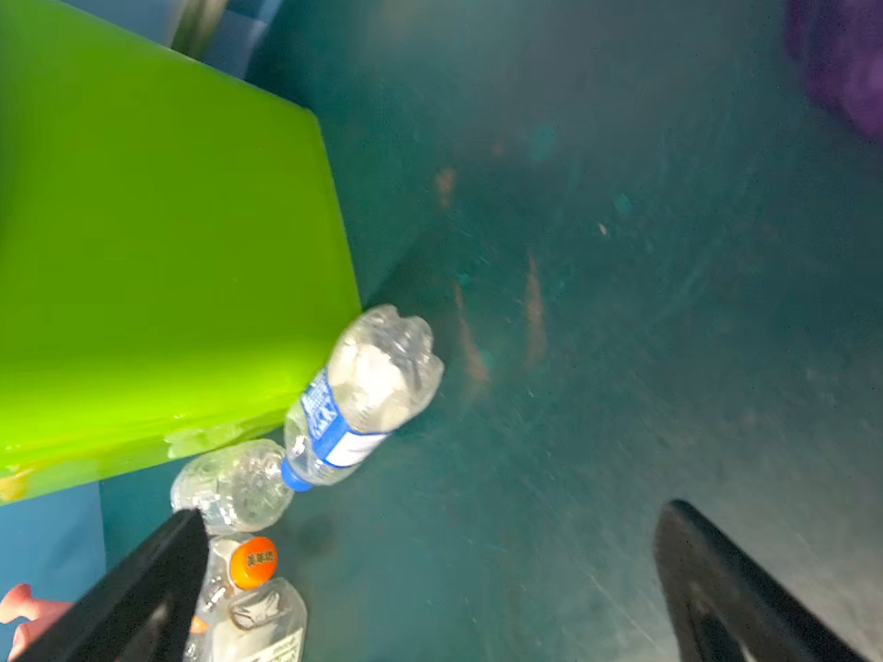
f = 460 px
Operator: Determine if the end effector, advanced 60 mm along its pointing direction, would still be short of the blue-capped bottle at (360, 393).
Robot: yes
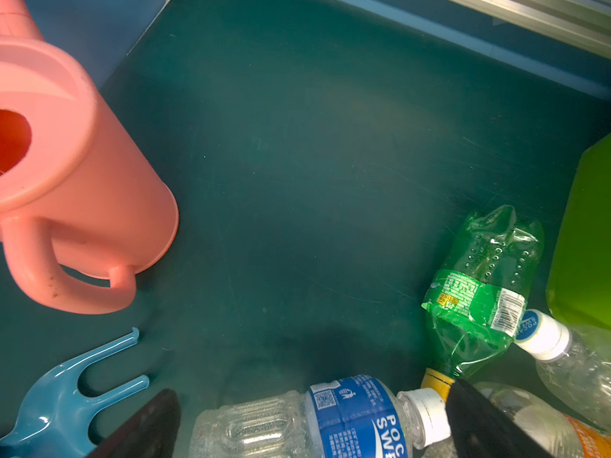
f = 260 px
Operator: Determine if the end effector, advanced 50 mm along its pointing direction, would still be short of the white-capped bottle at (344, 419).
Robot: no
